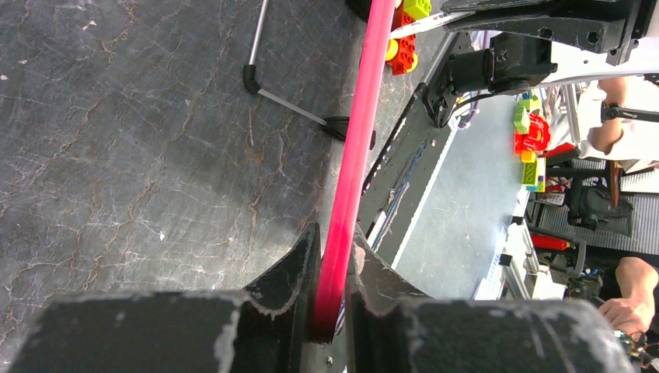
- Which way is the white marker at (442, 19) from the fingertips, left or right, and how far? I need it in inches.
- right by 3.7 inches
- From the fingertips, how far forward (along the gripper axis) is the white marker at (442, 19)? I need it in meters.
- roughly 0.207 meters
